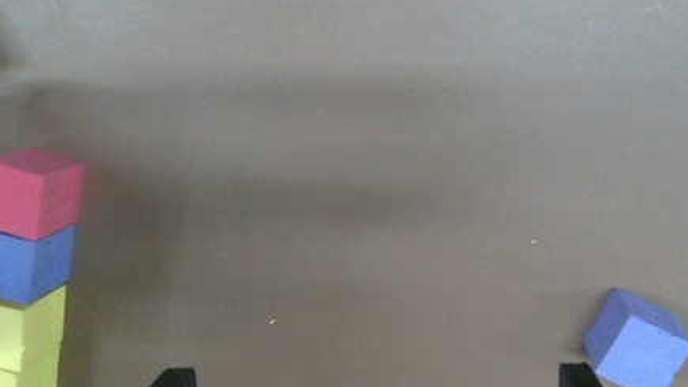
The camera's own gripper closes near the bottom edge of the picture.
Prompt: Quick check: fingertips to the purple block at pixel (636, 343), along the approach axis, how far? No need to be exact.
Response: Roughly 31 cm

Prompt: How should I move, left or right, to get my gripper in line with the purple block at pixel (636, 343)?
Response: Right

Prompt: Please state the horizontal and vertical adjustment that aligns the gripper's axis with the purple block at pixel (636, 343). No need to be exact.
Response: Right 19 cm, down 13 cm

